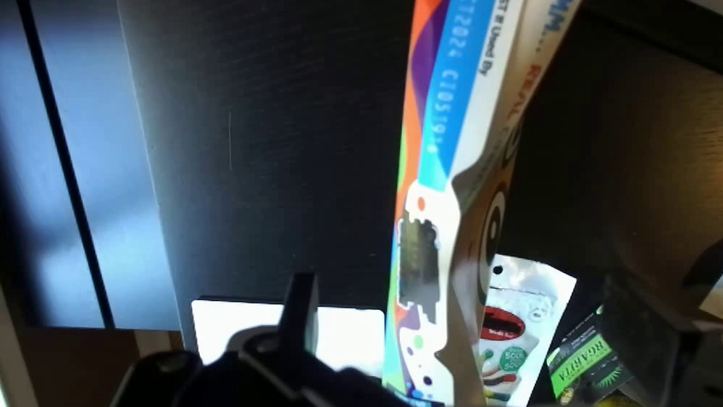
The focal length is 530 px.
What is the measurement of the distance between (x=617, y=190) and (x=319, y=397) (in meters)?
0.413

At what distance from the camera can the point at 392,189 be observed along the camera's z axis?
1.524 ft

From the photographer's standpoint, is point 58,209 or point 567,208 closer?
point 567,208

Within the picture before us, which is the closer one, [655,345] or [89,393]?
[655,345]

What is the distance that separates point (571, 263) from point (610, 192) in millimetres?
69

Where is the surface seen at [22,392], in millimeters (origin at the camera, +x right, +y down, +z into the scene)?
(-645, 360, 1000)

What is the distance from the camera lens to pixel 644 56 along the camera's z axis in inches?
15.97

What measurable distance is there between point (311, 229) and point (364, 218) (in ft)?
0.169

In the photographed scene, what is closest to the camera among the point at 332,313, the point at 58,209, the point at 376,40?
the point at 376,40

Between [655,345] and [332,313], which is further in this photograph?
[332,313]

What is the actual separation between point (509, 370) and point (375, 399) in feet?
1.491

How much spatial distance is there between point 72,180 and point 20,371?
434mm

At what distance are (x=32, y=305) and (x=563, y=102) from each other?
935mm

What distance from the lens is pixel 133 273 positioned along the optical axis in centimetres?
87.0

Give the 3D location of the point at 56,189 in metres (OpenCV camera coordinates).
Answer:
(-0.484, -0.022, 0.847)

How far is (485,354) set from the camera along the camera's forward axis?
19.62 inches

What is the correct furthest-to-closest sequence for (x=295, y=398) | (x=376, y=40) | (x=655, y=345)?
(x=376, y=40) → (x=655, y=345) → (x=295, y=398)

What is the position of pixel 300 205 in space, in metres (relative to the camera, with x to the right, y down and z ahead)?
(-0.056, 0.002, 0.485)

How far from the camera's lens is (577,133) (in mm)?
430

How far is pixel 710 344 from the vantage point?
11.3 cm

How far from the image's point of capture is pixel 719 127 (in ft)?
1.349

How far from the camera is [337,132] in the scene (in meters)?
0.458

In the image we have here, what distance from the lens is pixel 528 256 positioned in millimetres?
467
